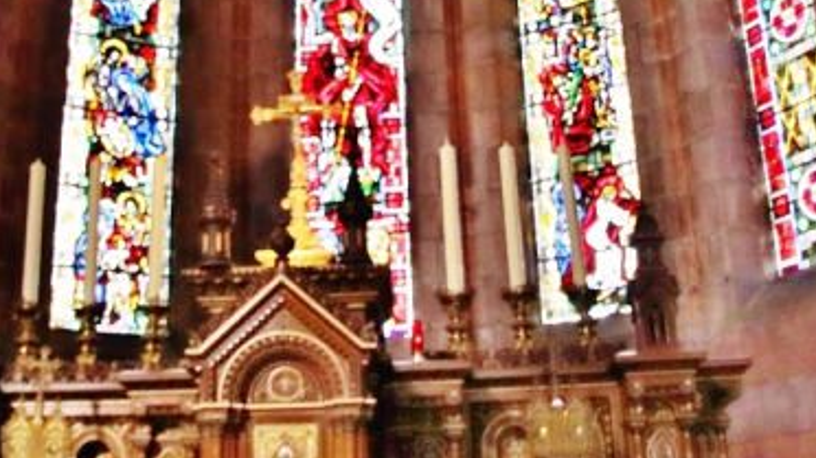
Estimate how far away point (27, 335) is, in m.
6.172
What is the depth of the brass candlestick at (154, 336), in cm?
628.5
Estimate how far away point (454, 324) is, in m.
6.152
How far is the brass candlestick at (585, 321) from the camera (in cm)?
599.6
